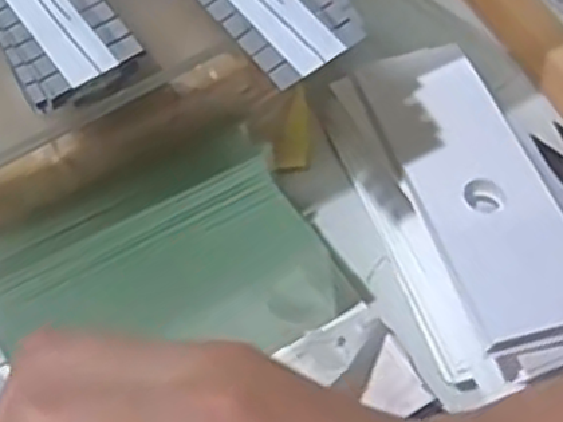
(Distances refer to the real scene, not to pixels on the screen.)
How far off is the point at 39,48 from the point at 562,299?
0.232 metres

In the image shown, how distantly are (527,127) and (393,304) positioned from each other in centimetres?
12.4

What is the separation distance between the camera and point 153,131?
39.9 cm

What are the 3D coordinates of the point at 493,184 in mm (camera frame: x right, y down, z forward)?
(88, -12, 422)

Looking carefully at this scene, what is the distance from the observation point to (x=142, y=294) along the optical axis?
0.414 m

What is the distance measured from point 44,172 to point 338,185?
153mm

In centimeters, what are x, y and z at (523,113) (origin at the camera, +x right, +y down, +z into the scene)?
(11.8, -4.9, 50.0)

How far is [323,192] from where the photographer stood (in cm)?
46.8

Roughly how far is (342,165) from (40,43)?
175 millimetres

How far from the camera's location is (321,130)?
1.571 ft

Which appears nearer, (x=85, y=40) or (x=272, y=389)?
(x=272, y=389)

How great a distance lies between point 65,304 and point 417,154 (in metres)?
0.168

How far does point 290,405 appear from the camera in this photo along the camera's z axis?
0.222 metres

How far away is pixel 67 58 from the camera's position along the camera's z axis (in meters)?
0.349

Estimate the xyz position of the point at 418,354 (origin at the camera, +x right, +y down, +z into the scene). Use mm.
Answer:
(58, 62, 428)

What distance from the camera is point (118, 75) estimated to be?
0.355m

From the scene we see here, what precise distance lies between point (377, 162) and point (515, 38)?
130mm

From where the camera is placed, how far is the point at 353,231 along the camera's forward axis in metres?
0.457

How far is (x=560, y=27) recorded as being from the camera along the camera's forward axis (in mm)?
502
